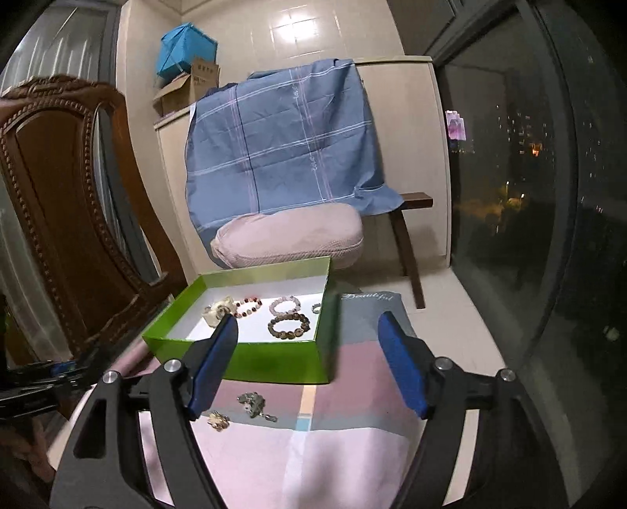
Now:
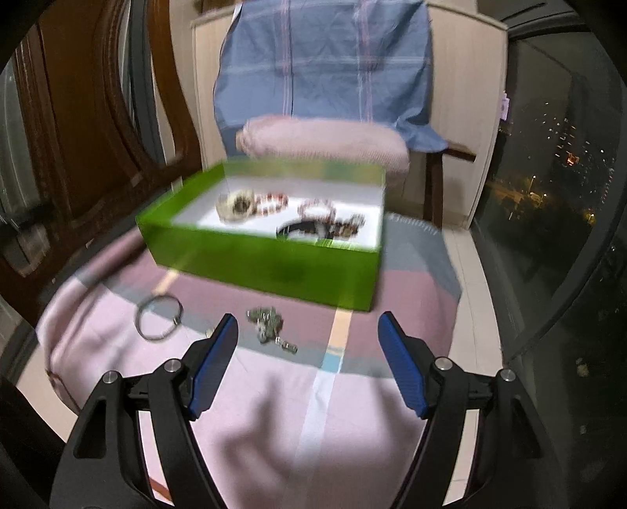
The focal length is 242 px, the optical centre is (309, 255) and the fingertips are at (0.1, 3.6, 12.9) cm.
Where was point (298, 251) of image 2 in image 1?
[270, 346]
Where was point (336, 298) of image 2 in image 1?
[302, 377]
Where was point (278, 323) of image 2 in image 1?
[260, 402]
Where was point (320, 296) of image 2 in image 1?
[290, 378]
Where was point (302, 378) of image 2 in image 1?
[282, 438]
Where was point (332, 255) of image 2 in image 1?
[295, 346]
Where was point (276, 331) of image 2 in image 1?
[259, 408]
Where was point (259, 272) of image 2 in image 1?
[243, 366]
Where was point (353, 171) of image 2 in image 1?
[307, 266]
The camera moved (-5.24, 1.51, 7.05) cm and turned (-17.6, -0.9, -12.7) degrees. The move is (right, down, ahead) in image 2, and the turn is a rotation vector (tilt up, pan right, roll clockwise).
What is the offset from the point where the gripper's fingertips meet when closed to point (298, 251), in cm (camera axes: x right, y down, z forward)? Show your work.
Same point in image 1: (270, 346)
Lens distortion: too large to triangulate
Estimated depth ~ 19.0 cm
Right of the camera = (x - centre x) * depth / focal length = (298 - 309) * 19.0 / 242 = -0.9 cm
Down from the camera = (y - centre y) * depth / focal length = (251 - 255) * 19.0 / 242 = -0.3 cm
From the fingertips = (right, down, depth) - fingertips = (-0.9, -0.3, 19.0) - (0.1, 3.6, 12.9) = (-1.0, -3.9, 6.1) cm
Is that point where the fingertips would close? no
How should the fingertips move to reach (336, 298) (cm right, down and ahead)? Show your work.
Same point in image 1: (302, 377)
Lens distortion: too large to triangulate
Estimated depth ~ 21.3 cm
Right of the camera = (x - centre x) * depth / focal length = (336 - 309) * 21.3 / 242 = 2.4 cm
Down from the camera = (y - centre y) * depth / focal length = (298 - 255) * 21.3 / 242 = 3.8 cm
From the fingertips = (right, down, depth) - fingertips = (2.4, 3.8, 21.3) - (0.1, 3.6, 12.9) = (2.3, 0.2, 8.4) cm
Is that point where the fingertips would close? no
